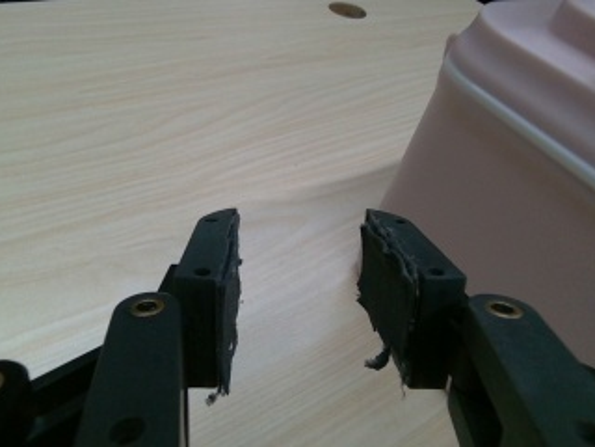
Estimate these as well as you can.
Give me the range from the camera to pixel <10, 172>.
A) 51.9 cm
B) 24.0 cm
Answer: B
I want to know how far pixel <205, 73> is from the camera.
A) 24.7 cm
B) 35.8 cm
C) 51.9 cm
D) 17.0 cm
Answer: B
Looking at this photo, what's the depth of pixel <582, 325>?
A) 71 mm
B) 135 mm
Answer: B
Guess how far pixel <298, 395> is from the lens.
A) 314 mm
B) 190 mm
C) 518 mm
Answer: B
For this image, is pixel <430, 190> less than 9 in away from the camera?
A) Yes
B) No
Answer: A
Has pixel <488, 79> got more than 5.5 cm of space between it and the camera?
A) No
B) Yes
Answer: B
